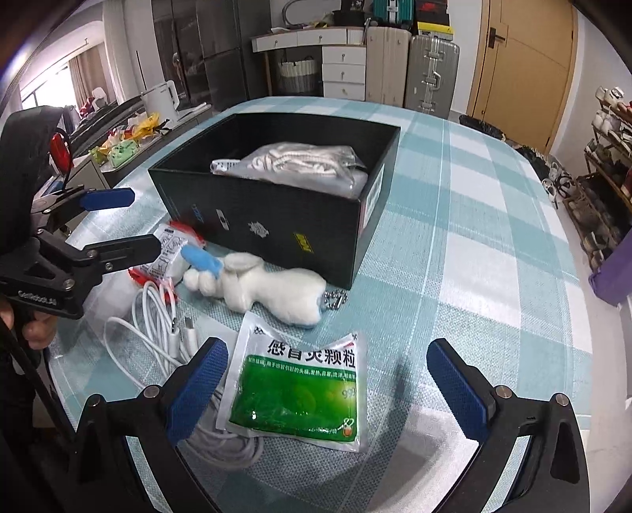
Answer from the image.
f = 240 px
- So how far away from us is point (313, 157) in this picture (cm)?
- 12.7 cm
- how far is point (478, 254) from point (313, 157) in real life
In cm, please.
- 15.5 cm
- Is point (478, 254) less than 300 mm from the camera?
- yes
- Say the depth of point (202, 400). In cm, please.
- 7.6 cm
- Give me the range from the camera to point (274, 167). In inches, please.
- 5.0 in
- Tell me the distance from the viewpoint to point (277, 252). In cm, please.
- 15.9 cm
